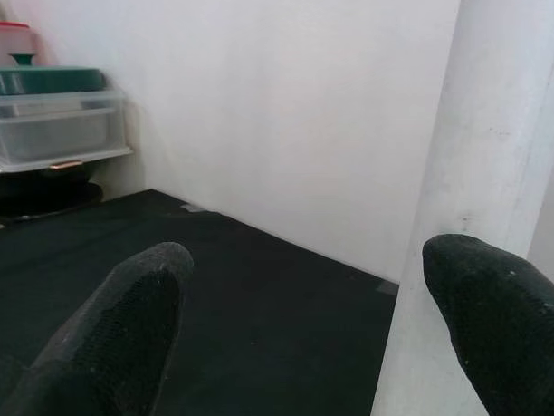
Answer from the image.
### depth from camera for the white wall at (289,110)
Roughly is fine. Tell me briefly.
Depth: 63 centimetres.

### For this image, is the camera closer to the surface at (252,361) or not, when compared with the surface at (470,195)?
No.

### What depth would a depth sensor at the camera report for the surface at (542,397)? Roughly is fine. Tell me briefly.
About 6 centimetres.

